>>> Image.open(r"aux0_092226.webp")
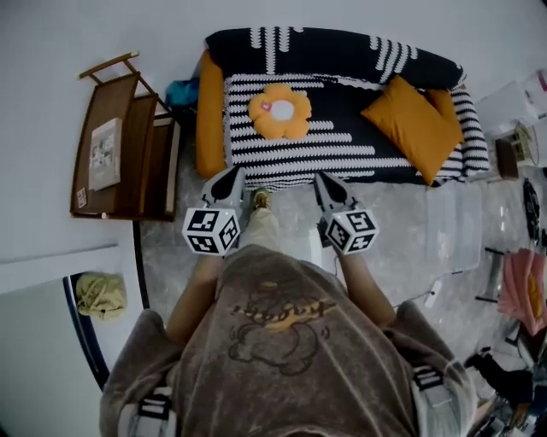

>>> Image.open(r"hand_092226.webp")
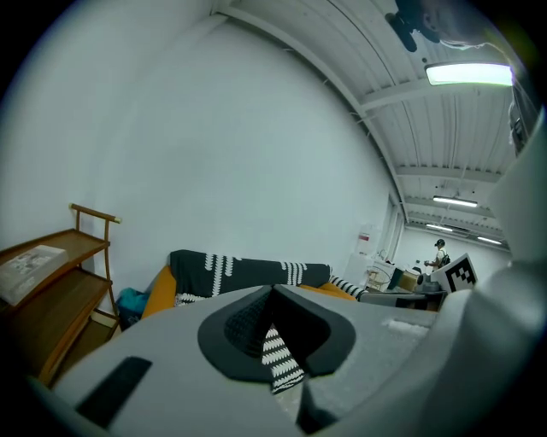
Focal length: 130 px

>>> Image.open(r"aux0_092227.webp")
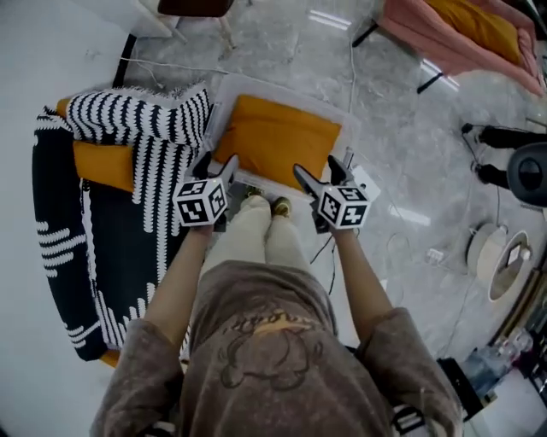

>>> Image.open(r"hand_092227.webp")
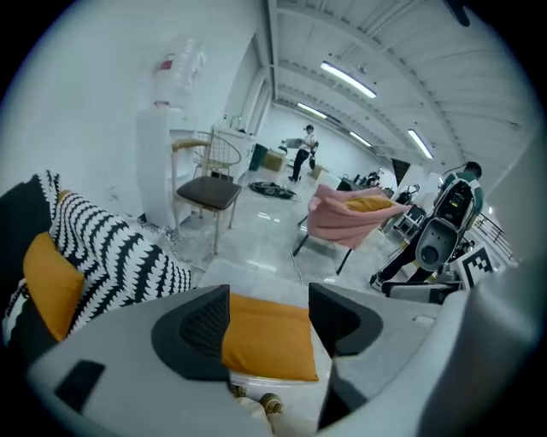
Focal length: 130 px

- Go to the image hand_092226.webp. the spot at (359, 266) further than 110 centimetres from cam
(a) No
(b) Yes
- b
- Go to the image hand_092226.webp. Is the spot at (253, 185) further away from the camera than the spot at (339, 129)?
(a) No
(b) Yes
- a
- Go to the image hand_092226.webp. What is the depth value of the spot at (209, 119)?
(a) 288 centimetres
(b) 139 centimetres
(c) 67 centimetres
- c
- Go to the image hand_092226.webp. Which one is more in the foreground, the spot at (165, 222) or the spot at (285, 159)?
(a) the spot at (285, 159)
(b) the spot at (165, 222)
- b
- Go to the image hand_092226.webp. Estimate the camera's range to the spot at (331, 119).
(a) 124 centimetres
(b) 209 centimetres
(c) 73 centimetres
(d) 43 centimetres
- a
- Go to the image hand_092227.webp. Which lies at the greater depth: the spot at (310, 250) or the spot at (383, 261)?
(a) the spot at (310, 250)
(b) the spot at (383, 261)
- b
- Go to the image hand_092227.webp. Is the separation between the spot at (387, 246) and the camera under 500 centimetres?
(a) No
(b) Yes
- b
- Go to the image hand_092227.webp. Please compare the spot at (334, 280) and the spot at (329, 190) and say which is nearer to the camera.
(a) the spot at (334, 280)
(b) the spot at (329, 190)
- a
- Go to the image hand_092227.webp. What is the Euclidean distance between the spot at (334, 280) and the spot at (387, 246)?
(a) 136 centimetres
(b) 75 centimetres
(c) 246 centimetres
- c
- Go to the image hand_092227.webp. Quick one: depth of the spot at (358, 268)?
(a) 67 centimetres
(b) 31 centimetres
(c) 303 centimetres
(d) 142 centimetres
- d
